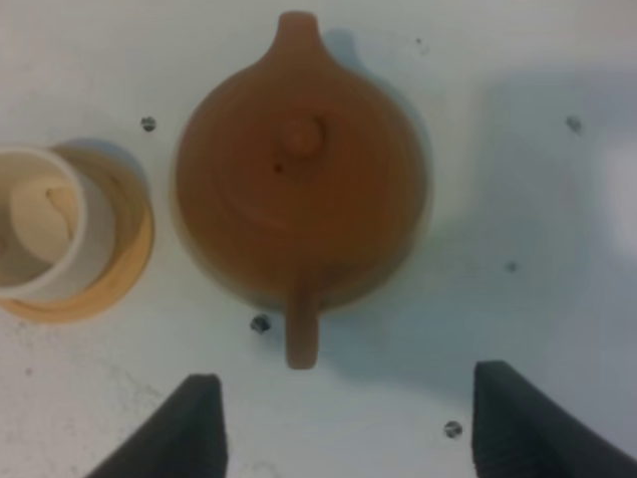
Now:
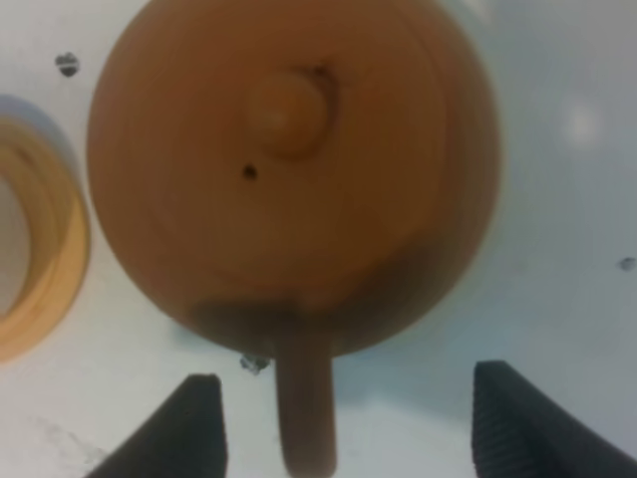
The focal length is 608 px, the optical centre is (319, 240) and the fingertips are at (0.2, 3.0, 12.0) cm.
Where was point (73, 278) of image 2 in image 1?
[139, 263]
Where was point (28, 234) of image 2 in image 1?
[114, 229]
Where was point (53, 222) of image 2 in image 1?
[131, 224]
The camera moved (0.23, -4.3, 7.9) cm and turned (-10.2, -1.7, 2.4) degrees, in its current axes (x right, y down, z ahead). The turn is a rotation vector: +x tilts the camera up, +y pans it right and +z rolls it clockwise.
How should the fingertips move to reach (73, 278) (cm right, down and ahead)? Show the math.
Match in image 1: (139, 263)
Lens distortion: small
With the camera's turn undone = (139, 263) rotated by (10.2, 1.7, -2.4) degrees = (156, 162)
Parallax in y = 162 - 278 = -116 px
Pixels from centre = 162 - 240 = -78 px
Depth = (focal length * move down - pixels from centre * move ahead) / parallax = (608 * (-4.3) - (-78) * 7.9) / (-116) = (-2614.4 - (-616.2)) / (-116) = -1998.2 / (-116) = 17.2 cm
Right of the camera = (x - centre x) * depth / focal length = (73 - 319) * 17.2 / 608 = -7.0 cm
Down from the camera = (y - centre y) * depth / focal length = (278 - 240) * 17.2 / 608 = 1.1 cm
Offset = (right, down, depth) - fingertips = (-7.0, 1.1, 17.2) - (0.2, 3.0, 12.0) = (-7.2, -1.9, 5.2) cm
Would the fingertips close on that exact spot? no
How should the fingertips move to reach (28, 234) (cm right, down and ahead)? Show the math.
Match in image 1: (114, 229)
Lens distortion: small
With the camera's turn undone = (114, 229) rotated by (10.2, 1.7, -2.4) degrees = (128, 128)
Parallax in y = 128 - 234 = -106 px
Pixels from centre = 128 - 240 = -112 px
Depth = (focal length * move down - pixels from centre * move ahead) / parallax = (608 * (-4.3) - (-112) * 7.9) / (-106) = (-2614.4 - (-884.8)) / (-106) = -1729.6 / (-106) = 16.3 cm
Right of the camera = (x - centre x) * depth / focal length = (28 - 319) * 16.3 / 608 = -7.8 cm
Down from the camera = (y - centre y) * depth / focal length = (234 - 240) * 16.3 / 608 = -0.2 cm
Offset = (right, down, depth) - fingertips = (-7.8, -0.2, 16.3) - (0.2, 3.0, 12.0) = (-8.0, -3.2, 4.3) cm
Would the fingertips close on that exact spot? no
